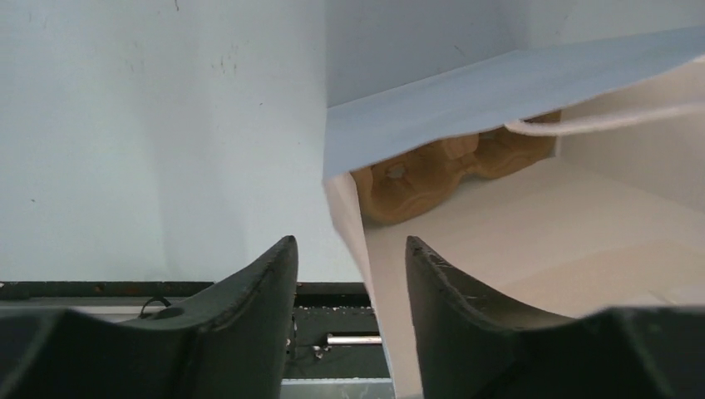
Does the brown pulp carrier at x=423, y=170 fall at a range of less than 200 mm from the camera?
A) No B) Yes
A) No

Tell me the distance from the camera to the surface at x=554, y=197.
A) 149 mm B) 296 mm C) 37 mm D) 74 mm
B) 296 mm

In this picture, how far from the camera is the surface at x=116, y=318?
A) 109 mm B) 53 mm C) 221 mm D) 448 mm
D) 448 mm

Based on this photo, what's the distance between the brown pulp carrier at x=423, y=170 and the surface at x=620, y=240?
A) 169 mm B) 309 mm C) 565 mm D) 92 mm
A) 169 mm

